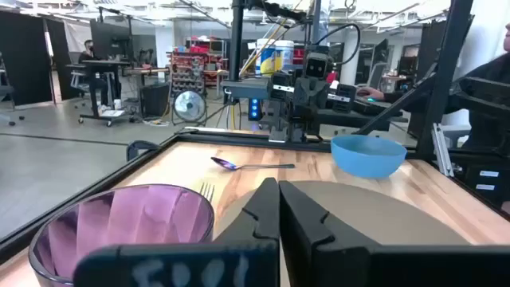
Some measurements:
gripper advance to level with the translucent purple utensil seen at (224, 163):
354 mm
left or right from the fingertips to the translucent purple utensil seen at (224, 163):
left
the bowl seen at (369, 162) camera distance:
438 mm
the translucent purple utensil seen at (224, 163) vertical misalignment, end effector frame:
down 144 mm
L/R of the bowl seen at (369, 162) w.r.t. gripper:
right
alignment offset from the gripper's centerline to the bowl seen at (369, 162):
right 179 mm, down 120 mm
